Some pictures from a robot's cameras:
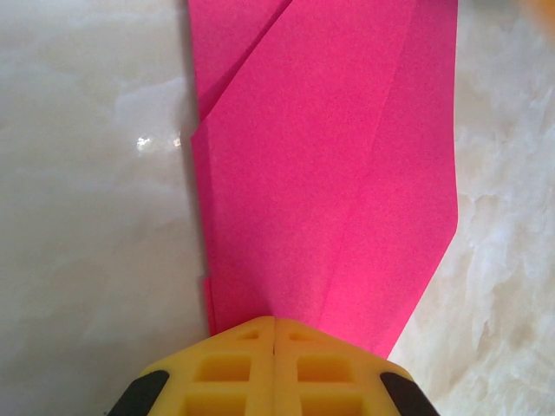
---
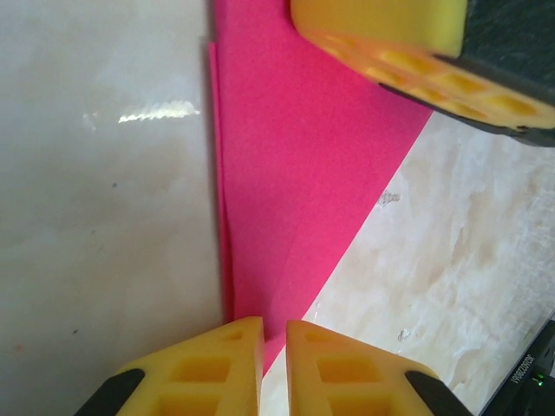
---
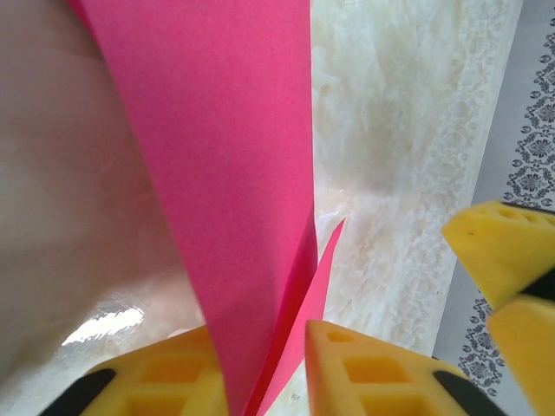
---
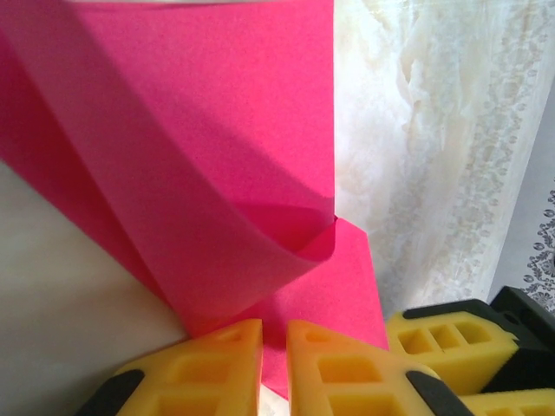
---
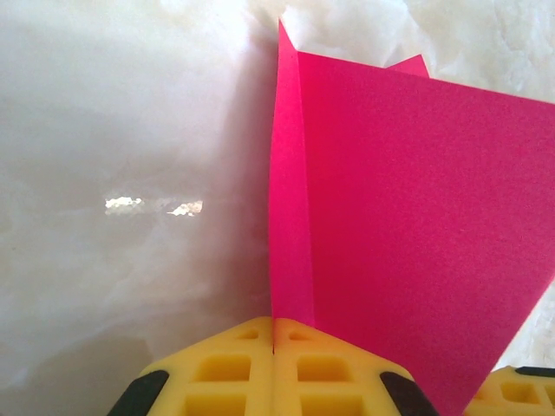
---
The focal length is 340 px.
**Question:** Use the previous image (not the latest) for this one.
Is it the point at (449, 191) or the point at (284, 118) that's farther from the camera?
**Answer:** My answer is the point at (449, 191).

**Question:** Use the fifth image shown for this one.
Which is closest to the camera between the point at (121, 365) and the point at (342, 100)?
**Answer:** I'd say the point at (121, 365).

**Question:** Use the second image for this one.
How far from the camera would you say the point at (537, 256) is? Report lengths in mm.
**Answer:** Approximately 274 mm.

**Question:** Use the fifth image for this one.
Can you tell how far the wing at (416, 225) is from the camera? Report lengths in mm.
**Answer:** It's 102 mm away.

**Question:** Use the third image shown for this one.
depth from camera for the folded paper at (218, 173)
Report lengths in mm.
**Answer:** 95 mm, roughly.

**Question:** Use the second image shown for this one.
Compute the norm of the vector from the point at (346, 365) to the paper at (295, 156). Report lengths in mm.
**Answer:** Straight line: 51 mm.

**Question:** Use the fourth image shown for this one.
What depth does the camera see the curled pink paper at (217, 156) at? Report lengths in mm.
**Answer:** The camera is 65 mm from the curled pink paper at (217, 156).

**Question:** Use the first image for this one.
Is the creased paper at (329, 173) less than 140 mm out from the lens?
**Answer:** Yes

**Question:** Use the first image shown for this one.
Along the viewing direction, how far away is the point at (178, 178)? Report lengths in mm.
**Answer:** It's about 75 mm away.

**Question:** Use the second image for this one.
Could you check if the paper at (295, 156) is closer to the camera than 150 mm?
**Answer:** Yes

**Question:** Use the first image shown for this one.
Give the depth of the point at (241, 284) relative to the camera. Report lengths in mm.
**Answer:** 84 mm, roughly.

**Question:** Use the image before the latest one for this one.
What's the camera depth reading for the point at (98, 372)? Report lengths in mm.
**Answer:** I'd say 65 mm.

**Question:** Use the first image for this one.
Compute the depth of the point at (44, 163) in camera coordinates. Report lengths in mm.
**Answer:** Looks like 62 mm.

